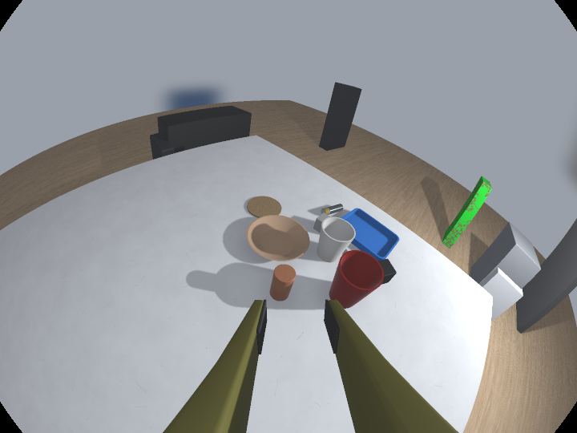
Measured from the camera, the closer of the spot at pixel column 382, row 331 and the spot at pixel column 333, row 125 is the spot at pixel column 382, row 331.
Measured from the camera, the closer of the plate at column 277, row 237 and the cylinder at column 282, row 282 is the cylinder.
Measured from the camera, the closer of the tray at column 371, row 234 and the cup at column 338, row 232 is the cup.
